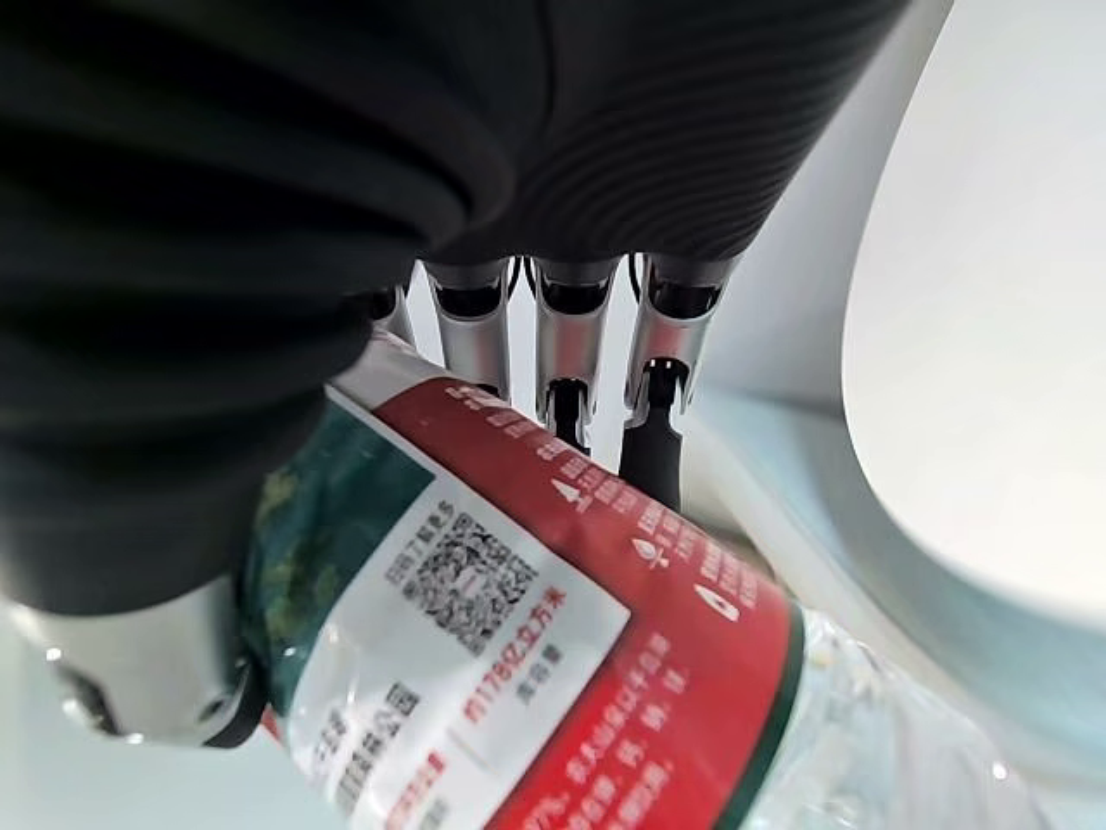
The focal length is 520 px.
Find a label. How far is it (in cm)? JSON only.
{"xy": [584, 670], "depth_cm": 6.8}
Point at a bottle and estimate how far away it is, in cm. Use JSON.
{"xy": [496, 640], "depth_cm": 6.9}
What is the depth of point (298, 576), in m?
0.074
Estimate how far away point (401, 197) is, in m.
0.053
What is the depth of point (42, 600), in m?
0.061
